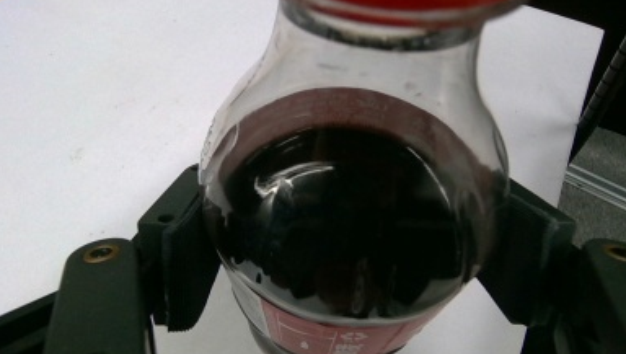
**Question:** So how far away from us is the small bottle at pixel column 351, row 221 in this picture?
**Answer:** Roughly 0.065 m.

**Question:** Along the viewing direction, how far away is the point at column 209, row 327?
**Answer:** Roughly 0.174 m.

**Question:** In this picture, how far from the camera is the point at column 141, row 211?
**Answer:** Roughly 0.209 m.

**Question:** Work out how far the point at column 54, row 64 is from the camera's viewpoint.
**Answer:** Roughly 0.283 m.

